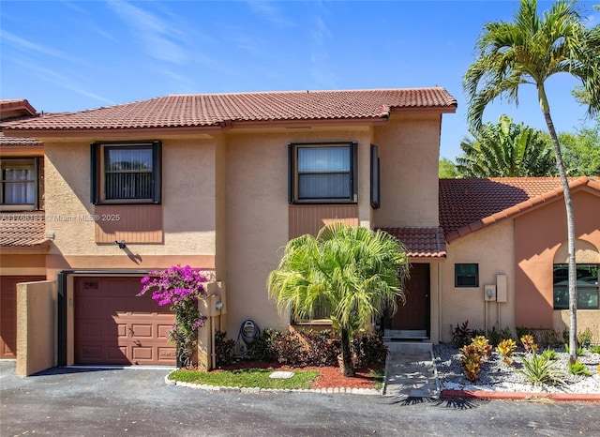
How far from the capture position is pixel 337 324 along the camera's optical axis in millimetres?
12008

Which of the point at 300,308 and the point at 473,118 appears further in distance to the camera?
the point at 473,118

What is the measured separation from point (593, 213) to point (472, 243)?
3.41m

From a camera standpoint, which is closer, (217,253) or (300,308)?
(300,308)

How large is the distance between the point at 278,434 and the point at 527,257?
963 cm

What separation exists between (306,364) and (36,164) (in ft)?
32.2

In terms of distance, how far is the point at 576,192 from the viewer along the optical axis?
50.9ft

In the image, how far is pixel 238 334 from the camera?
48.0 ft

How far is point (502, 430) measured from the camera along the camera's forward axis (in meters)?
9.51

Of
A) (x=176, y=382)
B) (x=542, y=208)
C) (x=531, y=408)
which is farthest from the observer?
(x=542, y=208)

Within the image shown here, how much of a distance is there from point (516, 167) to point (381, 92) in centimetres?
1498

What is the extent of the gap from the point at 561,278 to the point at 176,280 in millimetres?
10625

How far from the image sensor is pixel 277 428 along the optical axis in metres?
9.74

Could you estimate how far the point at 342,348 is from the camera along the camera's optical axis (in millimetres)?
12531

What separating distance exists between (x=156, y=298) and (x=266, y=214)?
11.6 feet

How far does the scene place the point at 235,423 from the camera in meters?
9.98

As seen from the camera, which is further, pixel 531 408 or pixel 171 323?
pixel 171 323

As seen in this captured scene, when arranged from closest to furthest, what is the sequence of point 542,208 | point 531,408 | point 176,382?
point 531,408 → point 176,382 → point 542,208

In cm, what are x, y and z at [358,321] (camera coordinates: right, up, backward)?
(127, -223, -1205)

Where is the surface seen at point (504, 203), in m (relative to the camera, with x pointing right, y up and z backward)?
(6.44, 0.49, -17.42)

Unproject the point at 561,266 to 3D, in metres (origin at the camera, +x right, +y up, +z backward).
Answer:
(7.40, -1.37, -15.71)

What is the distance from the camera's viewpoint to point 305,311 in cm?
1166

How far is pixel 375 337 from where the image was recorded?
44.7 ft
